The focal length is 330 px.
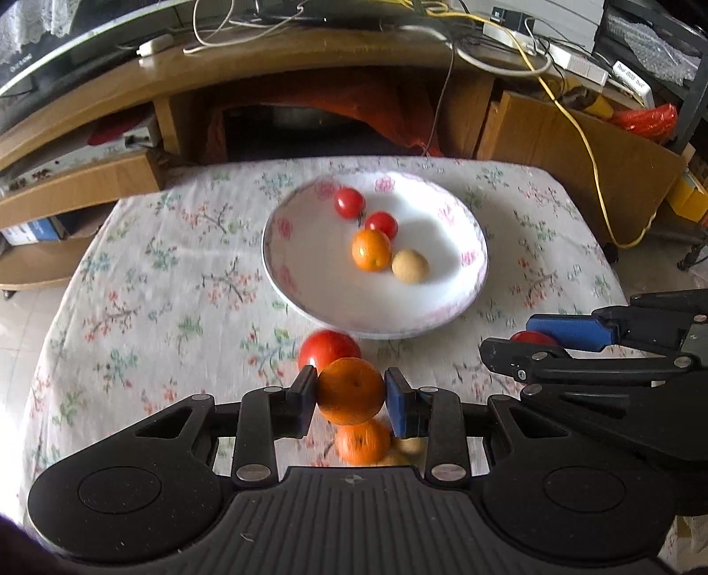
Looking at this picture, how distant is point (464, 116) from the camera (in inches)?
17.34

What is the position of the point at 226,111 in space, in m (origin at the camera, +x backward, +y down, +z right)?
(-0.370, -0.252, -0.169)

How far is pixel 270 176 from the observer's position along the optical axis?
1.180 feet

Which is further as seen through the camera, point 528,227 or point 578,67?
point 578,67

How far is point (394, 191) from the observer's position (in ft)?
1.036

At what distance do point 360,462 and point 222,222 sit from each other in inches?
10.24

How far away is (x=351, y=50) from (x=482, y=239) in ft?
0.792

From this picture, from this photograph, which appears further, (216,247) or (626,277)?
(626,277)

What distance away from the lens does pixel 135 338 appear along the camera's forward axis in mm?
232

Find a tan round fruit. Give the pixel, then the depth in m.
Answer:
(410,266), 0.253 m

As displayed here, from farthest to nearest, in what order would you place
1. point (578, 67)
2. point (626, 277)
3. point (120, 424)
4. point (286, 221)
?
1. point (626, 277)
2. point (578, 67)
3. point (286, 221)
4. point (120, 424)

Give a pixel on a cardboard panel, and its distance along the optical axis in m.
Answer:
[575,146], 0.346 m

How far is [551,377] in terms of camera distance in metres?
0.110

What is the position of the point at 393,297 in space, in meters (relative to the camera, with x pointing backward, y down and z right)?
(-0.262, -0.002, 0.032)

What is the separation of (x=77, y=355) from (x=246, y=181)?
0.263 m

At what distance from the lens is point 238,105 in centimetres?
36.9

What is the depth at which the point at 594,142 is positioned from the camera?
33.6cm

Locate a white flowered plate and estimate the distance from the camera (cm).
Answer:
(310, 283), 26.0 cm

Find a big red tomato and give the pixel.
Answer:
[330,346]

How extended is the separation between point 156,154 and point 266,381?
0.987ft

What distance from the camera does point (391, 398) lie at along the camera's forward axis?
0.415 feet
